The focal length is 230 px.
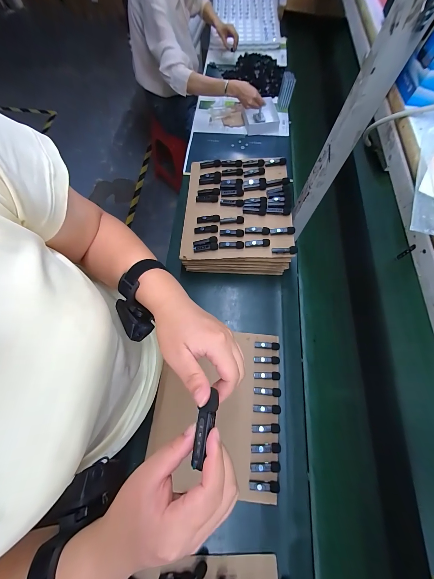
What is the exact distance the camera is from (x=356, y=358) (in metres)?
0.709

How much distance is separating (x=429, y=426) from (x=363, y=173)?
2.553 ft

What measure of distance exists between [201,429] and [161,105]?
1449mm

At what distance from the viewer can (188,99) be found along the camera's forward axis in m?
1.066

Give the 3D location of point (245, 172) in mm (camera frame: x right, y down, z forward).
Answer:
(88, -357, 668)

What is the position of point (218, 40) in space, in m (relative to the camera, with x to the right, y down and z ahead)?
(0.007, -1.269, 1.078)

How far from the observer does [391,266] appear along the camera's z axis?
0.762 metres

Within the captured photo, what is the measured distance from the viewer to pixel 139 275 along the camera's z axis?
0.297 meters

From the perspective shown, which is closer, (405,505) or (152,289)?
(152,289)

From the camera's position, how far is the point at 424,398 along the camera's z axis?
1.977ft

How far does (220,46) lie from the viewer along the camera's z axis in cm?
105.9

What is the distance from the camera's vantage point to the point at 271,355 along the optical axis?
0.614m

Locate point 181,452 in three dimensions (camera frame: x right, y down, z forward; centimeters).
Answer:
(-3.1, 14.5, 22.2)

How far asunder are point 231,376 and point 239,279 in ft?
1.591

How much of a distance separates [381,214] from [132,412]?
0.964m

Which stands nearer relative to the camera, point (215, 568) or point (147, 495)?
point (147, 495)

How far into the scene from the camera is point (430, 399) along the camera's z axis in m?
0.595

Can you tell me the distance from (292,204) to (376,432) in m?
0.658

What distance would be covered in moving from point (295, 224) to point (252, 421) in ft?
1.678

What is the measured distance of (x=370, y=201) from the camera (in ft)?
2.670

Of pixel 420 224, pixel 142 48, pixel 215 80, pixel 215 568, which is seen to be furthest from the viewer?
pixel 142 48

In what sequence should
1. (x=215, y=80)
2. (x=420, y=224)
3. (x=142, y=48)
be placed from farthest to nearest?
(x=142, y=48) > (x=215, y=80) > (x=420, y=224)

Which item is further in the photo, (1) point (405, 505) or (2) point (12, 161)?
(1) point (405, 505)
